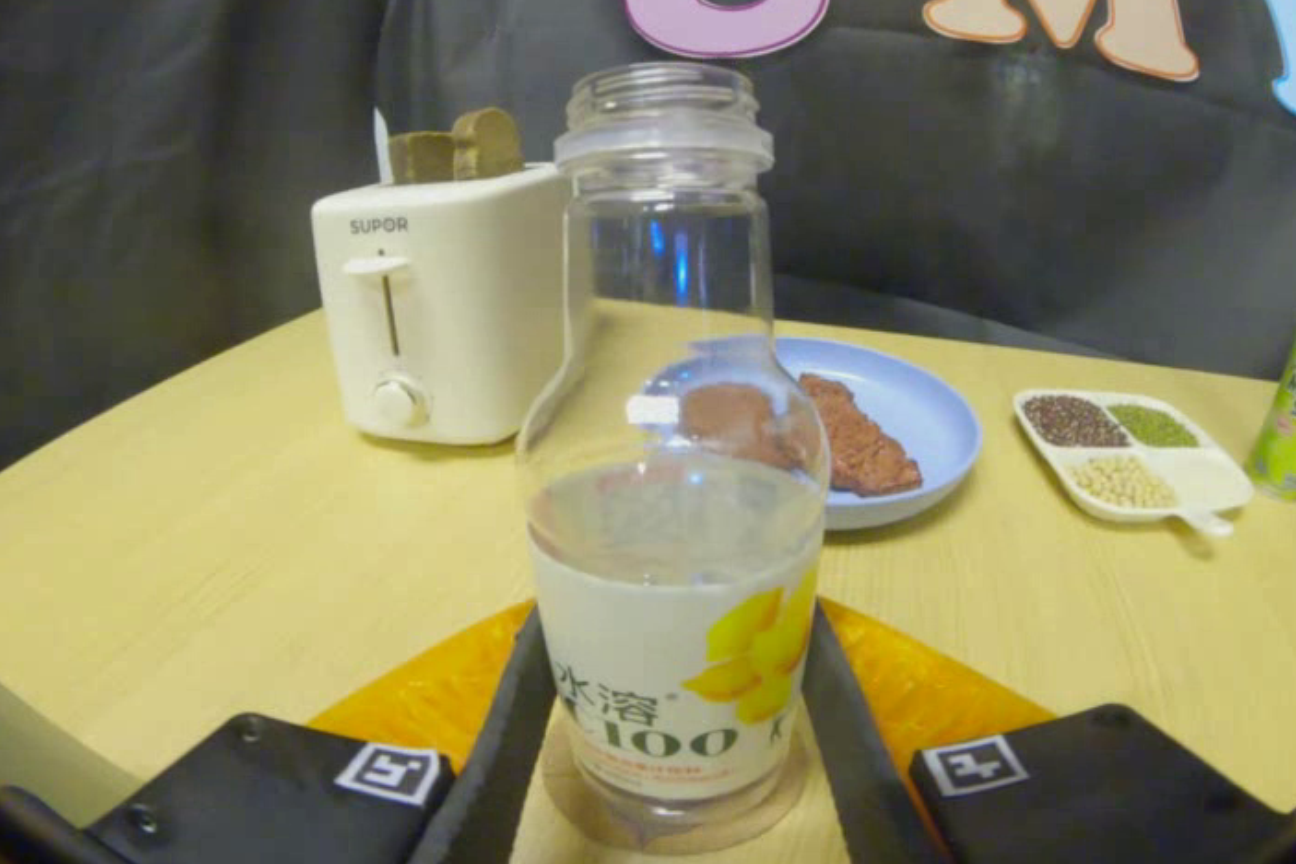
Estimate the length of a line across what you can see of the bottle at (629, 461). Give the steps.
Real size: about 5.4 cm
Opposite edges: (521, 475), (824, 437)
Apparent size = sqrt((824 - 521)^2 + (475 - 437)^2) = 305 px
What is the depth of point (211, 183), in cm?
54.5
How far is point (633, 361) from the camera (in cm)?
9.8
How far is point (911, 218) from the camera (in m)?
0.62
